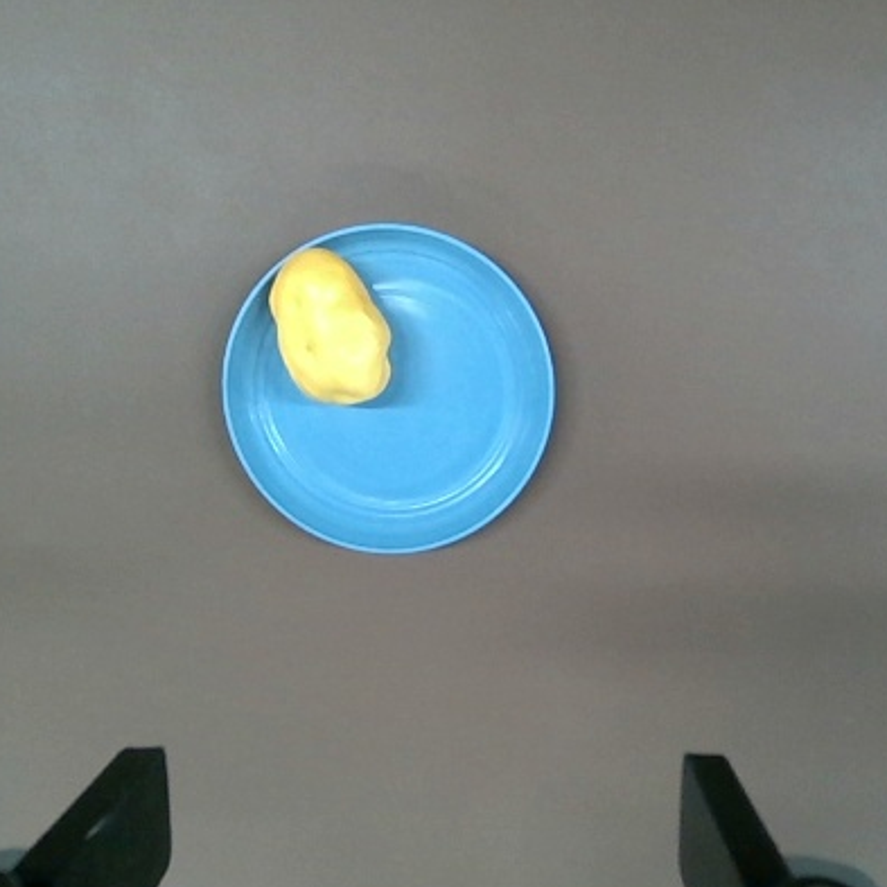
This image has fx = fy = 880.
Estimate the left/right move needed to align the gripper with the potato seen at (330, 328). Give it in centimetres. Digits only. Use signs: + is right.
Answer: -7.5
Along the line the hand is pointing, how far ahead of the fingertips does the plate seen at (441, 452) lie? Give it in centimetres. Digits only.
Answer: 38.1
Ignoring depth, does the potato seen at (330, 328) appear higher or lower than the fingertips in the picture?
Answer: Higher
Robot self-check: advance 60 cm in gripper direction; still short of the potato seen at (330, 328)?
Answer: No
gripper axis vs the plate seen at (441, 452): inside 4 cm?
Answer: Yes
